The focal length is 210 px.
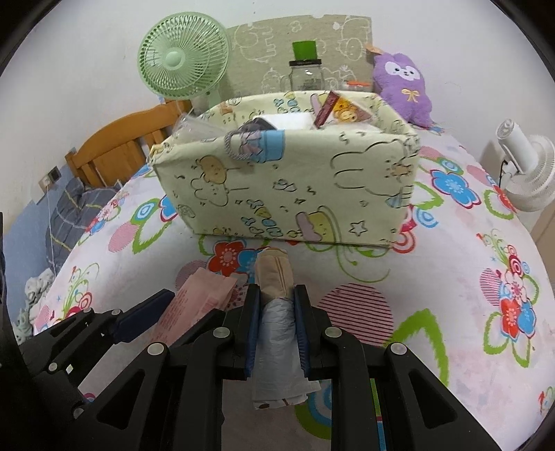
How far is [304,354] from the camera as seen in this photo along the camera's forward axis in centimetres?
7.2

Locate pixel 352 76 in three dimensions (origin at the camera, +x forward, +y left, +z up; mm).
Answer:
(427, -208, 437)

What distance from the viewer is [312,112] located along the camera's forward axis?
0.716ft

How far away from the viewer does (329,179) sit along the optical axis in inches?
4.95

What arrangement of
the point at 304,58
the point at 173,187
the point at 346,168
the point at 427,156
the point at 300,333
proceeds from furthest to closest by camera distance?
1. the point at 304,58
2. the point at 427,156
3. the point at 173,187
4. the point at 346,168
5. the point at 300,333

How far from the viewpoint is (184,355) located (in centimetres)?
6.9

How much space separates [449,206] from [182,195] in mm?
275

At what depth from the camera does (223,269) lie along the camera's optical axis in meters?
0.178

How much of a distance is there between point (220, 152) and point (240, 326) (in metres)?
0.102

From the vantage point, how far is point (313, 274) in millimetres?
161

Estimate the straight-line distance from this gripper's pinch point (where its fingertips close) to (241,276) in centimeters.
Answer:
5.0

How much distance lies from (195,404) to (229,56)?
0.493 m

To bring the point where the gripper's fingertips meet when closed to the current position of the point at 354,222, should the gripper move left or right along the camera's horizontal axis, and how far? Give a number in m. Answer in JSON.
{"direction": "right", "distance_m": 0.057}

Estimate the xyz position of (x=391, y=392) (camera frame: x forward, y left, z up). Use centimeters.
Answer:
(5.0, -3.9, -5.2)

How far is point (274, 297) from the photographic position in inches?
4.31

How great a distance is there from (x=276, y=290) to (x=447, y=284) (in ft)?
0.459

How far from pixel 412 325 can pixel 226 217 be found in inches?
6.52

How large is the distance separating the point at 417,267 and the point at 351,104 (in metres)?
0.147

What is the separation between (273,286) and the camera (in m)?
0.114

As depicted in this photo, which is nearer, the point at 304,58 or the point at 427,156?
the point at 427,156

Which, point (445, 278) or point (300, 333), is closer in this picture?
point (300, 333)

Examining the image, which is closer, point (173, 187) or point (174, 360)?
point (174, 360)

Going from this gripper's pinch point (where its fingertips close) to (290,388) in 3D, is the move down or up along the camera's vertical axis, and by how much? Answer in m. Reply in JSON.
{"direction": "down", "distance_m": 0.039}

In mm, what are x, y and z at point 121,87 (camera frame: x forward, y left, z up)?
(489, 582, 568)

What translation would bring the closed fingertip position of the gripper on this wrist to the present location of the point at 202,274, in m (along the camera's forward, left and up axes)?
(0.025, 0.057, 0.008)

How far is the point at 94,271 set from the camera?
20.5cm

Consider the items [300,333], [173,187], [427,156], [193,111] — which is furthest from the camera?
[193,111]
